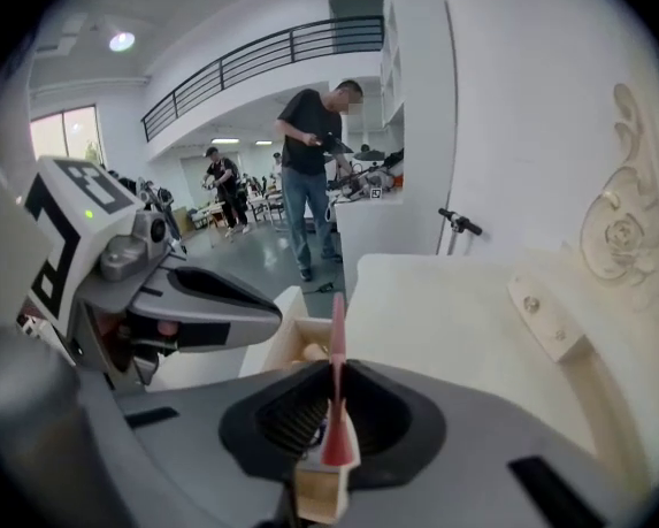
**Question:** Guess how far the point at (261, 221) is from the lens.
**Answer:** approx. 341.0 cm

**Question:** what is distance of the point at (433, 299) to the camera
**Answer:** approx. 26.9 cm

**Question:** I need to know which of the point at (369, 283) and the point at (227, 214) is farther from the camera.
**Answer:** the point at (227, 214)

